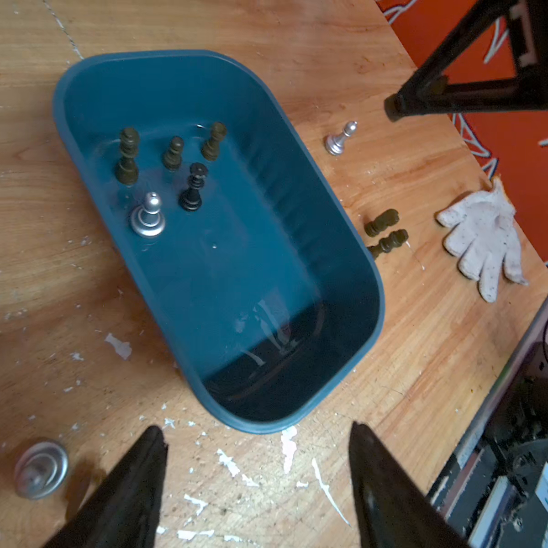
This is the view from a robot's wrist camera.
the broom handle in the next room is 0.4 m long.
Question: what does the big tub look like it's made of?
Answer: it looks like it's made of plastic.

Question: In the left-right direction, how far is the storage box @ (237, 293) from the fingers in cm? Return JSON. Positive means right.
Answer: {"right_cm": -1.3}

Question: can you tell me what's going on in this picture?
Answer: a gripper is looking down at a tub with some chess pieces in it, with more pieces and a glove lying around it.

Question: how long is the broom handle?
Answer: the broom handle is 0.4 m long.

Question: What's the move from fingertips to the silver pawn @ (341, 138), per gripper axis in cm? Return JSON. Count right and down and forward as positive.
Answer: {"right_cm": 10.4, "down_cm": -4.9, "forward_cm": 32.2}

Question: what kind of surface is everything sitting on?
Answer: a worn wooden tabletop

